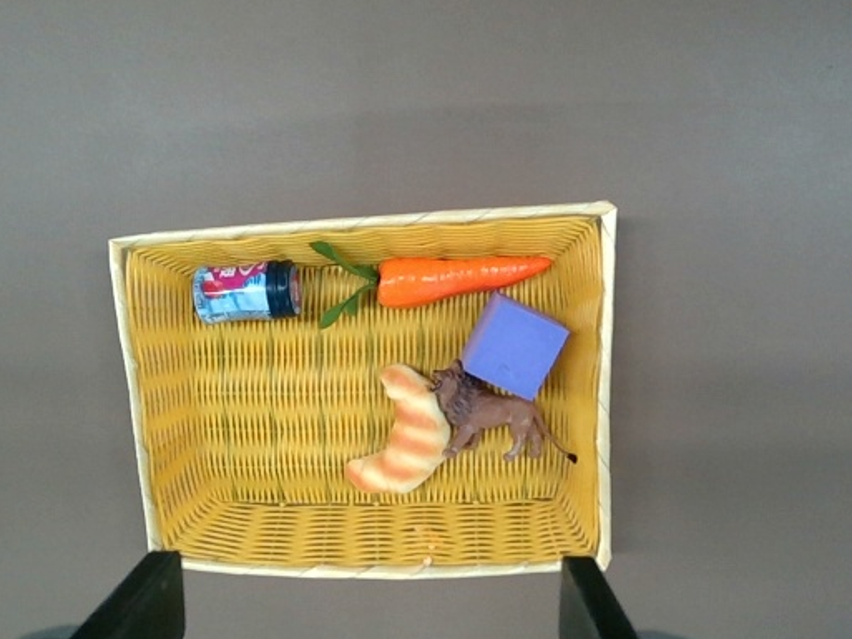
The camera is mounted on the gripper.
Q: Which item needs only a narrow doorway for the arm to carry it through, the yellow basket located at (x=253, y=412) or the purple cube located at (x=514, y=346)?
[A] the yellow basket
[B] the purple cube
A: [B] the purple cube
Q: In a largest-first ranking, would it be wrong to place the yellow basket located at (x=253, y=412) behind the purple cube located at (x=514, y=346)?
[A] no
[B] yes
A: [B] yes
